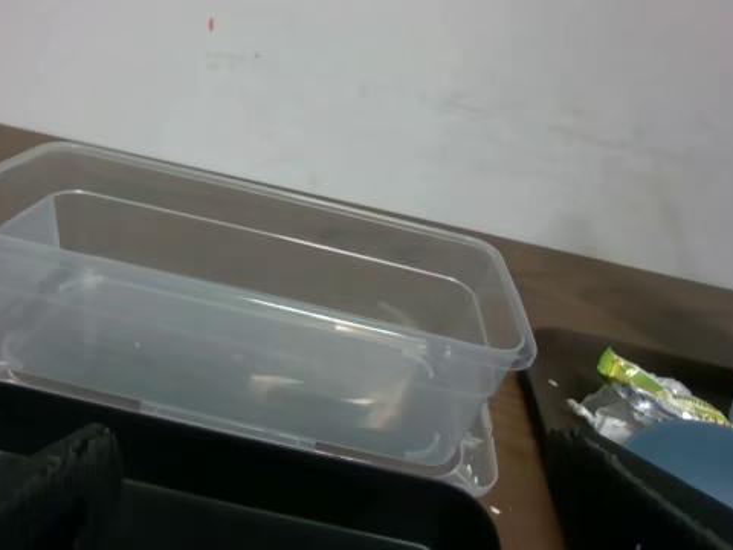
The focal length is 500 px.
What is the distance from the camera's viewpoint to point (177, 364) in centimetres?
26.7

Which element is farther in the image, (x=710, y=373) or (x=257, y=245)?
(x=710, y=373)

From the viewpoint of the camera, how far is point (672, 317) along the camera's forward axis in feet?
1.802

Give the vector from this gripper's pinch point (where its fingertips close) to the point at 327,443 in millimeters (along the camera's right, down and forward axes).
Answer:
(-16, 66, 197)

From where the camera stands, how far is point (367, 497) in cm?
24.4

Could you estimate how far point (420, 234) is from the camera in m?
0.344

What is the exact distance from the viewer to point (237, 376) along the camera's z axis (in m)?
0.269

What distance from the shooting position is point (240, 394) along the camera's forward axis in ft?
0.907

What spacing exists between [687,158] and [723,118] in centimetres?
4.9

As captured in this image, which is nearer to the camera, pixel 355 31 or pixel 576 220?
pixel 355 31

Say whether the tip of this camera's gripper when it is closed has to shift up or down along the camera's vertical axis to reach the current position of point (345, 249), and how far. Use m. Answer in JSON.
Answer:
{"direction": "up", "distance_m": 0.052}

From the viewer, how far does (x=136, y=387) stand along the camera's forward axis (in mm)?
278

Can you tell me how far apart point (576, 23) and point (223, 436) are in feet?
1.697

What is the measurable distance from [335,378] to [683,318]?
45.8 centimetres

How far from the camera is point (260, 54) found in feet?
1.747

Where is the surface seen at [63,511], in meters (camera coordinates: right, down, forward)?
(-0.049, 0.038, 0.076)

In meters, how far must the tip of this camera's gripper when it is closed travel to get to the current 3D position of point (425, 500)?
0.171

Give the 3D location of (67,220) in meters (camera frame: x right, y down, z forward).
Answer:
(-0.212, -0.038, 0.336)

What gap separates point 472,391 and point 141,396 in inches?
7.44

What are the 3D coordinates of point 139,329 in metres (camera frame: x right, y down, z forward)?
(-0.121, 0.029, 0.256)

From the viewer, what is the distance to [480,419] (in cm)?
34.2

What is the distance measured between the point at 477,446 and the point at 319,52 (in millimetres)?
425

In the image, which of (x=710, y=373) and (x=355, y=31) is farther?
(x=355, y=31)

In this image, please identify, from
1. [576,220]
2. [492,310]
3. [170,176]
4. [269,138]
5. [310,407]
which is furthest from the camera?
[576,220]

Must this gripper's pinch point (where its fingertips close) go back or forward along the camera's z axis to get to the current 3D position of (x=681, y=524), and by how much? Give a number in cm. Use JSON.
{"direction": "back", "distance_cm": 3.1}

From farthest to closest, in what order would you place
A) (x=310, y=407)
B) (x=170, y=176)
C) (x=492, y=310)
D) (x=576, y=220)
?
(x=576, y=220)
(x=170, y=176)
(x=492, y=310)
(x=310, y=407)

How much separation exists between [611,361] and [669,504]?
1.067 feet
